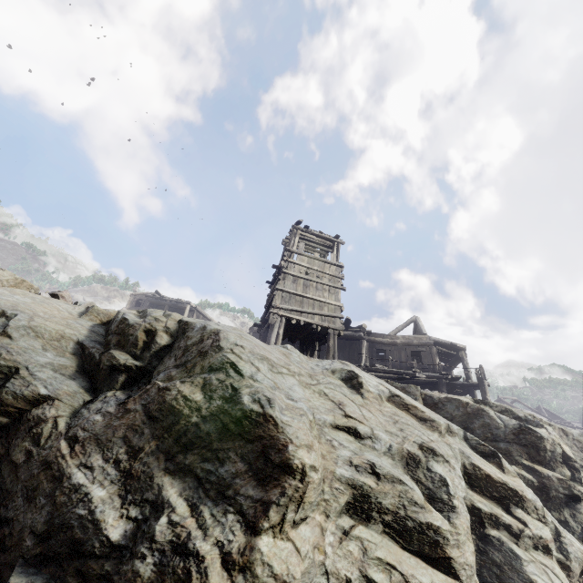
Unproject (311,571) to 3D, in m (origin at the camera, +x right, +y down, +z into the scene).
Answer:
(0.21, 2.82, 2.93)

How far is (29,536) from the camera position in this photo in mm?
3318

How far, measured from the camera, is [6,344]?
482 centimetres

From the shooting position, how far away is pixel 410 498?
13.6ft

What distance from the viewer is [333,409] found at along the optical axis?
16.3 ft

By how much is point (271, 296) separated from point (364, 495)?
12.6 metres

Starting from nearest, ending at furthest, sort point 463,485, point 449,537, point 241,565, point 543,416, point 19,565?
1. point 241,565
2. point 19,565
3. point 449,537
4. point 463,485
5. point 543,416

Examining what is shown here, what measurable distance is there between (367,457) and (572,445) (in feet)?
35.7

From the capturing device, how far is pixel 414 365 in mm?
18625

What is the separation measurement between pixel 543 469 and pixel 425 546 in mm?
5674

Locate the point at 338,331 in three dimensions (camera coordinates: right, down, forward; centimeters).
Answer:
(235, 199, 1462)

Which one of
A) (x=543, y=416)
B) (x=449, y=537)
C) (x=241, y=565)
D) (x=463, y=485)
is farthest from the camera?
(x=543, y=416)

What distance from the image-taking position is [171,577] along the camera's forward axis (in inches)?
105

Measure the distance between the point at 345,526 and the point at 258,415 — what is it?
6.27ft

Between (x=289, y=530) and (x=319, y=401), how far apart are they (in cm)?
218

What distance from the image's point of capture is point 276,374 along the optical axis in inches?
177

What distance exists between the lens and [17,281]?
24.7 ft

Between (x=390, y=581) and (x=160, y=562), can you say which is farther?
(x=390, y=581)

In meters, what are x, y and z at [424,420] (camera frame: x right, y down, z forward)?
(2.69, 2.62, 5.91)

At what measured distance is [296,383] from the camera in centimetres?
468

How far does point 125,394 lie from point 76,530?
5.74ft

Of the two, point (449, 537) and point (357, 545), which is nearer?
point (357, 545)

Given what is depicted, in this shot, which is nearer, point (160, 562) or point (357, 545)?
point (160, 562)
